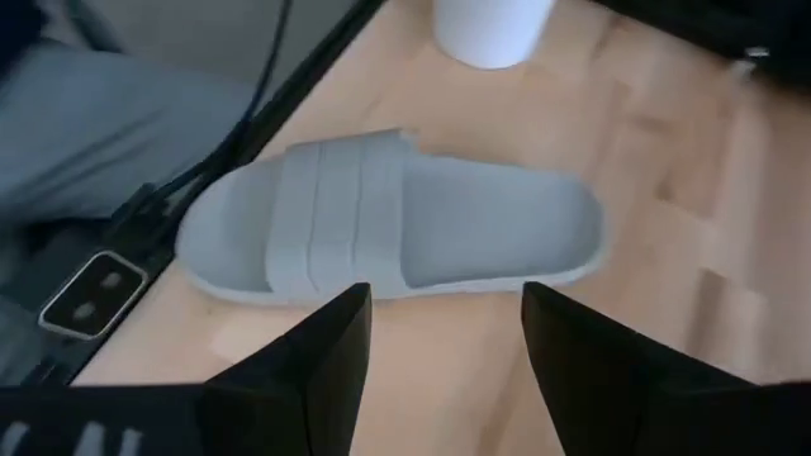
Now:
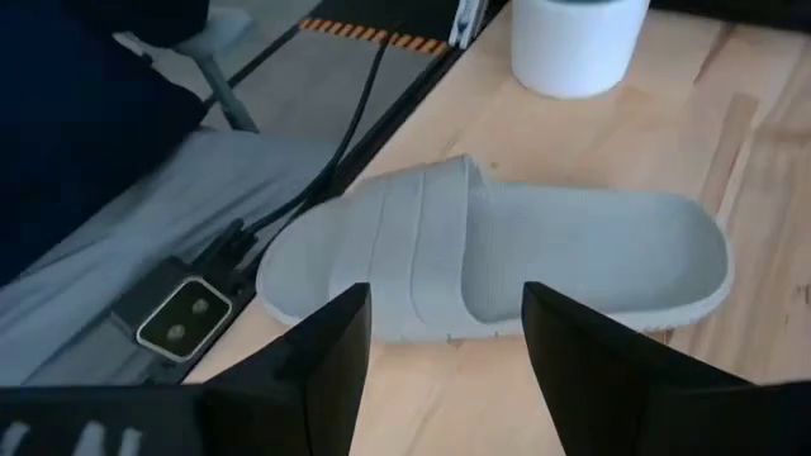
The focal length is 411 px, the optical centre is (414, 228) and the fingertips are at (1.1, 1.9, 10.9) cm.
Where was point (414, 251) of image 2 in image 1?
[355, 225]
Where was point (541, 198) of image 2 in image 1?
[463, 170]
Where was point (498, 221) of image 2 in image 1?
[425, 191]
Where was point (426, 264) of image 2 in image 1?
[368, 237]
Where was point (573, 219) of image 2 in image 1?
[489, 192]
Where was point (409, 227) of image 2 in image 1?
[350, 201]
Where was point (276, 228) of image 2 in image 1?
[188, 190]
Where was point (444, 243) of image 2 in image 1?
[385, 219]
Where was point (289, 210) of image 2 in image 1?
[203, 171]
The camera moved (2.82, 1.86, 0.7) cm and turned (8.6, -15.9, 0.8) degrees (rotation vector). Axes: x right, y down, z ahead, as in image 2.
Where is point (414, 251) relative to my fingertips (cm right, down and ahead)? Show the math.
In image 1: (355, 225)
Lens distortion: small
Corrected for the turn = (355, 225) rotated by (-8.6, 15.9, -0.8) degrees = (470, 287)
Shift in x = 470 - 414 = 56 px
Pixels from centre = 470 - 414 = 56 px
Depth = (focal length * move right - pixels from centre * move ahead) / shift = (411 * 2.82 - 56 * 0.7) / 56 = (1159.02 - 39.2) / 56 = 1119.82 / 56 = 20.0 cm
Right of the camera = (x - centre x) * depth / focal length = (414 - 414) * 20.0 / 411 = 0.0 cm
Down from the camera = (y - centre y) * depth / focal length = (251 - 228) * 20.0 / 411 = 1.1 cm
Offset = (right, down, depth) - fingertips = (0.0, 1.1, 20.0) - (1.1, 1.9, 10.9) = (-1.1, -0.8, 9.1) cm
Is that point where the fingertips would close? no
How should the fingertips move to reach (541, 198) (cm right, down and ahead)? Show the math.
In image 1: (463, 170)
Lens distortion: small
Corrected for the turn = (463, 170) rotated by (-8.6, 15.9, -0.8) degrees = (584, 229)
Shift in x = 584 - 541 = 43 px
Pixels from centre = 584 - 414 = 170 px
Depth = (focal length * move right - pixels from centre * move ahead) / shift = (411 * 2.82 - 170 * 0.7) / 43 = (1159.02 - 119) / 43 = 1040.02 / 43 = 24.2 cm
Right of the camera = (x - centre x) * depth / focal length = (541 - 414) * 24.2 / 411 = 7.5 cm
Down from the camera = (y - centre y) * depth / focal length = (198 - 228) * 24.2 / 411 = -1.8 cm
Offset = (right, down, depth) - fingertips = (7.5, -1.8, 24.2) - (1.1, 1.9, 10.9) = (6.4, -3.7, 13.3) cm
Is that point where the fingertips would close? no
